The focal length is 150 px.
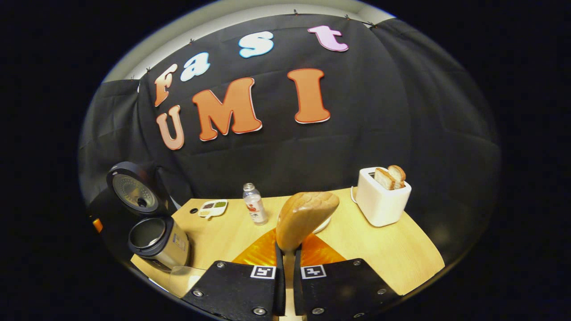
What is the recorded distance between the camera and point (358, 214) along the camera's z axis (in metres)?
0.45

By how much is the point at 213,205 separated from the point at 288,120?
1.990ft

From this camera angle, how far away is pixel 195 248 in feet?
1.16

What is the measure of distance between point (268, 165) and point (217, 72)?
23.86 inches

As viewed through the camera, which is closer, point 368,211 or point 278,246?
point 278,246

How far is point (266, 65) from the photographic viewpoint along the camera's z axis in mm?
503

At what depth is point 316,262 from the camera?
0.08 metres

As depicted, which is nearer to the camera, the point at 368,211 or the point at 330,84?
the point at 368,211

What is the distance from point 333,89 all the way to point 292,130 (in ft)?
0.95

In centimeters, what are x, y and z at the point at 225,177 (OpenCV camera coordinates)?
(-33.5, 8.5, 72.7)

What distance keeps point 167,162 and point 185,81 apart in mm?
590

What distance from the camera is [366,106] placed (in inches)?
21.49

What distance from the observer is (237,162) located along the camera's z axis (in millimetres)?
686

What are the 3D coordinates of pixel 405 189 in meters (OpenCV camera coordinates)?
(0.335, 0.082, 0.292)

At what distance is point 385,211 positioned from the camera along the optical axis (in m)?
0.32

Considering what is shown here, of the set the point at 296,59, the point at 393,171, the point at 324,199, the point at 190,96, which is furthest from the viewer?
the point at 190,96

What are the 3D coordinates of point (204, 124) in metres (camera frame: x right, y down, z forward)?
(-0.415, -0.226, 0.615)

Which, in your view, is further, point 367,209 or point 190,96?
point 190,96

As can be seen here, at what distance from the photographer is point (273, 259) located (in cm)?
8.0

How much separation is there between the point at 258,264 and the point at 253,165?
0.63 m

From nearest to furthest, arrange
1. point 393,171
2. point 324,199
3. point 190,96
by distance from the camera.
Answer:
point 324,199 → point 393,171 → point 190,96

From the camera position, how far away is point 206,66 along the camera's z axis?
49.2cm
